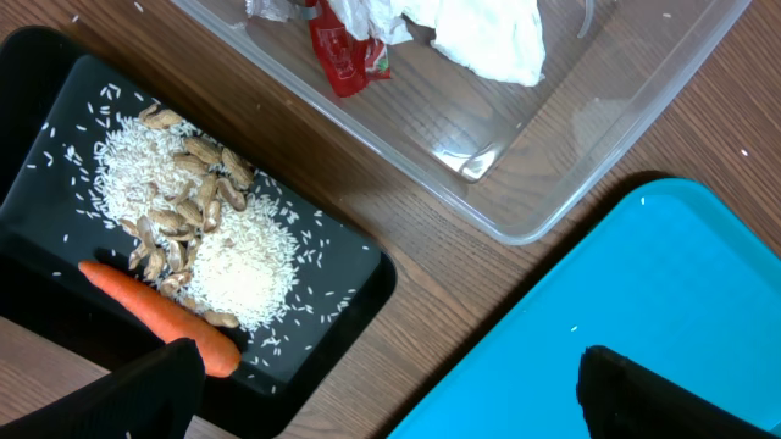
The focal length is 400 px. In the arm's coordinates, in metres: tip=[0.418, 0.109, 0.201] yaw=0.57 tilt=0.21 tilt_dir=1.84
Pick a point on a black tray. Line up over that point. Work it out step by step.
Black tray: at (354, 281)
Spot straight below the gripper: (373, 195)
Gap right in the image ≈ -0.015 m
Gap up in the image ≈ -0.068 m
Image right, in the arm's axes = (cos(yaw), sin(yaw)) = (cos(0.57), sin(0.57)) = (0.842, 0.540)
Image up, in the arm's axes = (-sin(yaw), cos(yaw)) = (-0.540, 0.842)
Move = gap right × image right + gap up × image up = -0.015 × (0.842, 0.540) + (-0.068) × (-0.540, 0.842) = (0.024, -0.065) m
New position = tip + move = (0.418, 0.109) + (0.024, -0.065) = (0.442, 0.044) m
Distance to move = √(0.024² + (-0.065)²) = 0.069 m
Already lined up (within 0.02 m)? 0.069 ≥ 0.02, so no
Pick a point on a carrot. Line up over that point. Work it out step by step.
Carrot: at (154, 310)
Spot straight below the gripper: (373, 195)
Gap right in the image ≈ -0.163 m
Gap up in the image ≈ -0.083 m
Image right, in the arm's axes = (cos(yaw), sin(yaw)) = (cos(0.57), sin(0.57)) = (0.842, 0.540)
Image up, in the arm's axes = (-sin(yaw), cos(yaw)) = (-0.540, 0.842)
Move = gap right × image right + gap up × image up = -0.163 × (0.842, 0.540) + (-0.083) × (-0.540, 0.842) = (-0.092, -0.158) m
New position = tip + move = (0.418, 0.109) + (-0.092, -0.158) = (0.326, -0.049) m
Distance to move = √((-0.092)² + (-0.158)²) = 0.183 m
Already lined up (within 0.02 m)? 0.183 ≥ 0.02, so no
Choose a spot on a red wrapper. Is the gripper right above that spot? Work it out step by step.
Red wrapper: at (342, 55)
Spot straight below the gripper: (373, 195)
Gap right in the image ≈ -0.019 m
Gap up in the image ≈ 0.092 m
Image right, in the arm's axes = (cos(yaw), sin(yaw)) = (cos(0.57), sin(0.57)) = (0.842, 0.540)
Image up, in the arm's axes = (-sin(yaw), cos(yaw)) = (-0.540, 0.842)
Move = gap right × image right + gap up × image up = -0.019 × (0.842, 0.540) + 0.092 × (-0.540, 0.842) = (-0.066, 0.067) m
New position = tip + move = (0.418, 0.109) + (-0.066, 0.067) = (0.352, 0.176) m
Distance to move = √((-0.066)² + 0.067²) = 0.094 m
Lined up (within 0.02 m)? 0.094 ≥ 0.02, so no
